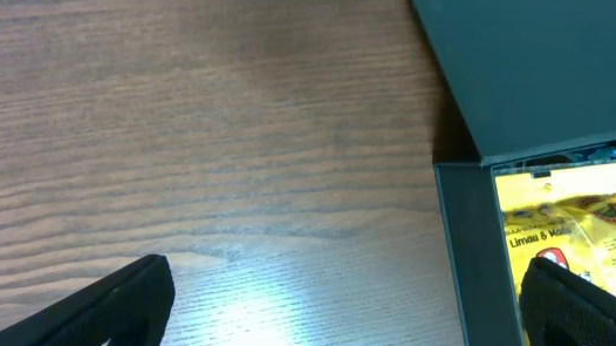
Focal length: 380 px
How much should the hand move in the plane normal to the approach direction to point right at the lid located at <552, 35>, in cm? Aligning the claw with the lid located at <552, 35> in the tool frame takes 14.2 centimeters to the right and 2.3 centimeters up.
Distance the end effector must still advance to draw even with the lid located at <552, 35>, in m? Along the gripper's pointing direction, the lid located at <552, 35> lies ahead of the fingertips by 0.193 meters.
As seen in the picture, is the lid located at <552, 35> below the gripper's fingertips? No.
